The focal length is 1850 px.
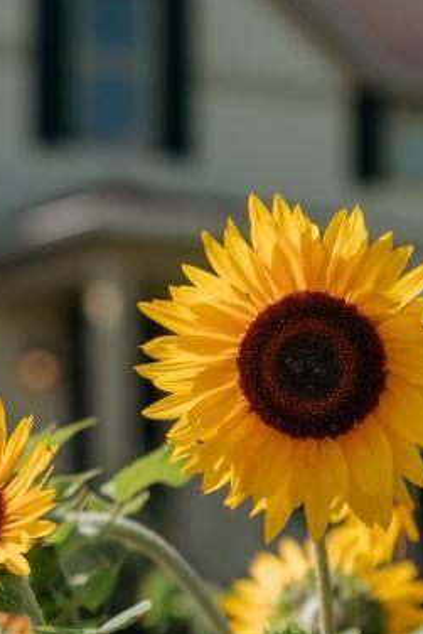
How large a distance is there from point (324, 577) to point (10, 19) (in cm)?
1556

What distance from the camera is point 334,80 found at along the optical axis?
60.0ft

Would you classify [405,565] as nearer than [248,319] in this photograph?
No

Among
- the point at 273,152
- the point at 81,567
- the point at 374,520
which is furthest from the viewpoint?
the point at 273,152

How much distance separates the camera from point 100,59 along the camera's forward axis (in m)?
16.8

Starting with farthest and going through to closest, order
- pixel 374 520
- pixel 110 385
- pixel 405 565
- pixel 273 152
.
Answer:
pixel 273 152
pixel 110 385
pixel 405 565
pixel 374 520

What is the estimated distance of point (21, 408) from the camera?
53.6 feet

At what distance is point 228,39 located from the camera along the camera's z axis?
1760 centimetres

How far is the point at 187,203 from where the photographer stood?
1638cm

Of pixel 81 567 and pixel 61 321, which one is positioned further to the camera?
pixel 61 321

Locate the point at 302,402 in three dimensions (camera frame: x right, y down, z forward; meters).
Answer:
(0.06, 0.06, 1.31)

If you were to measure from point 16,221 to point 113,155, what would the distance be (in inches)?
49.4

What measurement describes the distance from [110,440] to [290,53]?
4.77 meters

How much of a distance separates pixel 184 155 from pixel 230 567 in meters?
3.81

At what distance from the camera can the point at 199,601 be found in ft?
4.74

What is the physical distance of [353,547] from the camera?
70.4 inches

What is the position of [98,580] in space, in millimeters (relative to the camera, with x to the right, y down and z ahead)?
(-93, 217, 1514)

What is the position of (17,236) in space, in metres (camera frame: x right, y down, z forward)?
(-1.64, -0.68, 15.66)

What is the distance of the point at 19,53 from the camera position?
54.1 ft

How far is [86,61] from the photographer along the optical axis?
16.8 metres

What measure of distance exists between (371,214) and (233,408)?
16619mm

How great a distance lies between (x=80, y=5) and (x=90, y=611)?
15.6m
